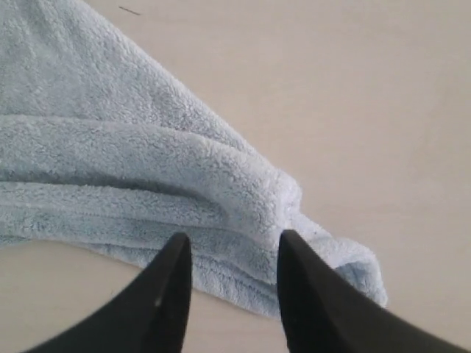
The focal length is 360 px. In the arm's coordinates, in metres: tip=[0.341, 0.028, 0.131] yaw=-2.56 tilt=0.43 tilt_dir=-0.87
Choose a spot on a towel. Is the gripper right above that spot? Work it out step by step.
Towel: pixel (118, 162)
Spot straight below the gripper: (240, 224)
Offset right in the image ≈ -0.083 m
Offset up in the image ≈ 0.041 m
Image right, in the arm's axes = (cos(yaw), sin(yaw)) = (cos(-2.56), sin(-2.56)) = (-0.836, -0.549)
Image up, in the arm's axes = (-sin(yaw), cos(yaw)) = (0.549, -0.836)
Move = offset right × image right + offset up × image up = -0.083 × (-0.836, -0.549) + 0.041 × (0.549, -0.836) = (0.092, 0.011) m
New position = tip + move = (0.341, 0.028) + (0.092, 0.011) = (0.433, 0.039) m
Length of the move = √(0.092² + 0.011²) = 0.093 m
Lined up (within 0.02 m)? 0.093 ≥ 0.02, so no
